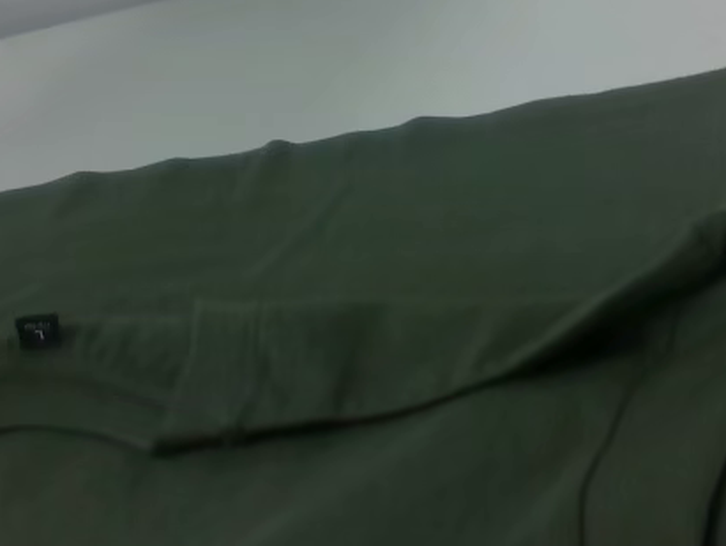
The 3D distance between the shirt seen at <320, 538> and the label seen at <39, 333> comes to 6.3 inches.
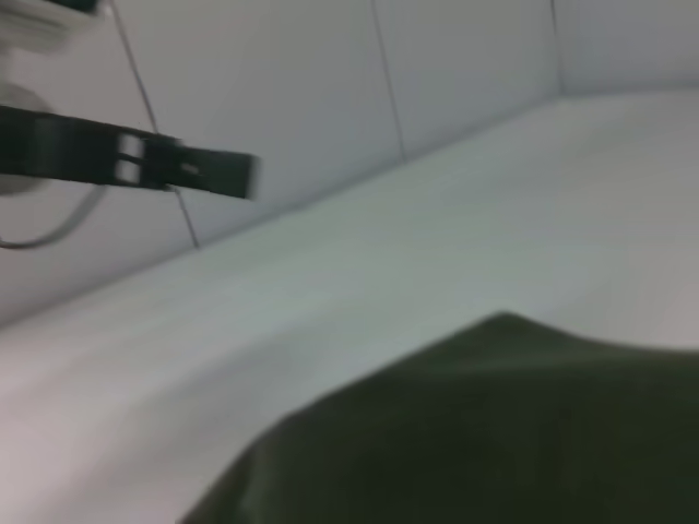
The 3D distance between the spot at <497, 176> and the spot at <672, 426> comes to 22.4 inches.
